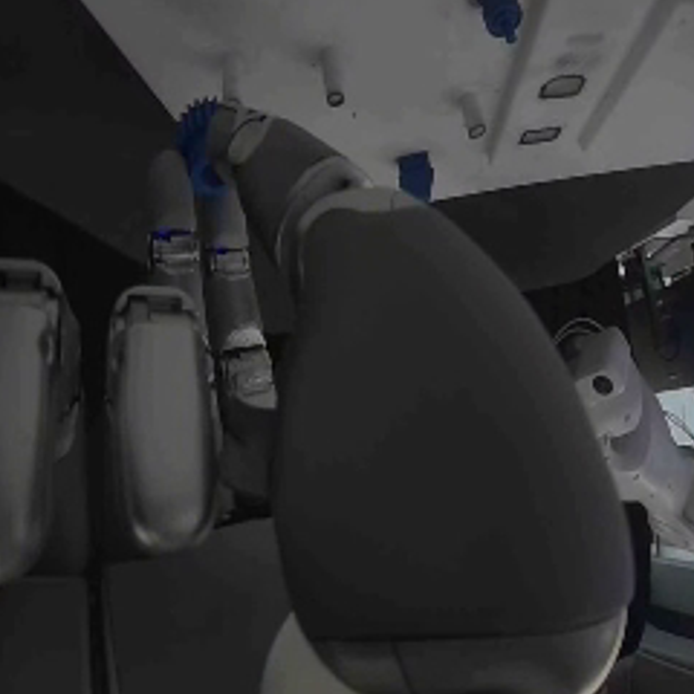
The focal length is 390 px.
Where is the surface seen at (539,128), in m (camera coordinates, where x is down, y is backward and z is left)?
(-0.090, -0.185, -0.106)

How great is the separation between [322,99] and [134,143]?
93 mm

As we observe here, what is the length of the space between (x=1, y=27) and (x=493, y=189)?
29.4 centimetres

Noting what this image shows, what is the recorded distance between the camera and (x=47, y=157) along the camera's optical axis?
0.488 ft

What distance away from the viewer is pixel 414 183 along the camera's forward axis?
211mm

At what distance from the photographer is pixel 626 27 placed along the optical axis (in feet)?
0.398

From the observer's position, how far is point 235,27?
0.372 feet

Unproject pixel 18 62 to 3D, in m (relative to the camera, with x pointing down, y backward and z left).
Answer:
(-0.084, -0.097, 0.123)

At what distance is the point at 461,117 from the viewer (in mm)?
181

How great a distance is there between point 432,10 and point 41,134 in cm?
17.6

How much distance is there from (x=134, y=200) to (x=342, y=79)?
0.139m

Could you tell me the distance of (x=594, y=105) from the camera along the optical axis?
6.91 inches

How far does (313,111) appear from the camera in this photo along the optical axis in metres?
0.164

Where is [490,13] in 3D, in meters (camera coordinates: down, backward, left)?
(-0.089, -0.110, -0.052)

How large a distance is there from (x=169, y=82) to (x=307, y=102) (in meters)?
0.061

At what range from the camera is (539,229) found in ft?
1.184

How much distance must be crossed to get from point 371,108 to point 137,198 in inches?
5.55

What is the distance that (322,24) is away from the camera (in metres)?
0.120
